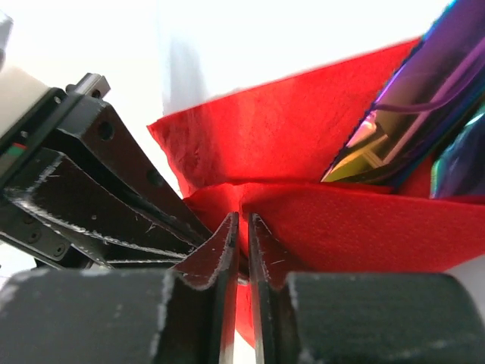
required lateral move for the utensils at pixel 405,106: Right
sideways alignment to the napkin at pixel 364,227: 4 centimeters to the right
